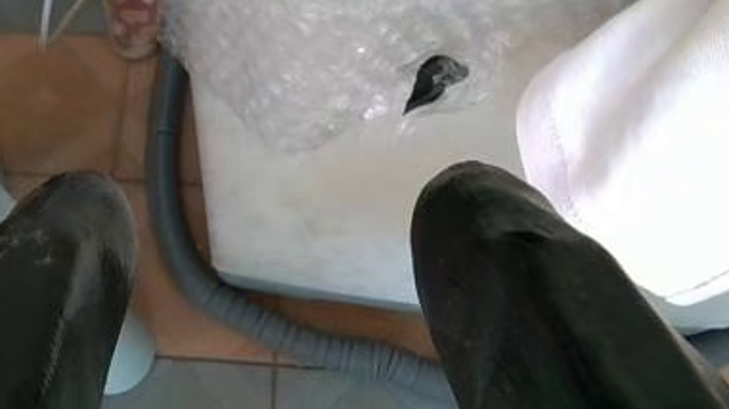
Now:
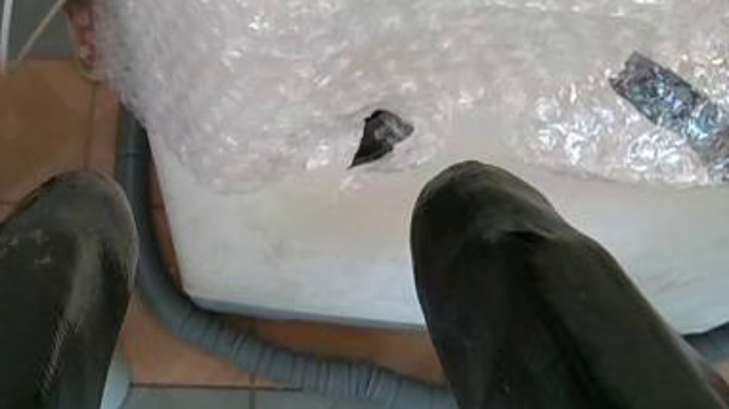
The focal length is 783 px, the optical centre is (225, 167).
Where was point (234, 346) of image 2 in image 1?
[258, 323]
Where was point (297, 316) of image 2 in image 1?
[322, 295]
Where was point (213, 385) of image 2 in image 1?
[236, 359]
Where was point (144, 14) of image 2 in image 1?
out of view
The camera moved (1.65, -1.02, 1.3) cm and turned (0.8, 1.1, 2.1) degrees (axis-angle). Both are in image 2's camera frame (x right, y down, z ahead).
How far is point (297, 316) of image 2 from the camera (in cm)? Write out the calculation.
Same point in image 1: (322, 295)
Lens distortion: small
Corrected for the turn = (322, 295) rotated by (-0.8, -1.1, -2.1) degrees = (312, 303)
Shift in x = 312 − 297 = 15 px
Pixels from centre = 312 − 225 = 87 px
Depth = (focal length × move right − pixels from centre × move ahead) / shift = (783 × 1.65 − 87 × 1.3) / 15 = (1291.95 − 113.1) / 15 = 1178.85 / 15 = 78.6 cm
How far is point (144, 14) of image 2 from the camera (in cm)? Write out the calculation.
Same point in image 1: out of view, so can't triangulate
Depth ≈ 28.0 cm
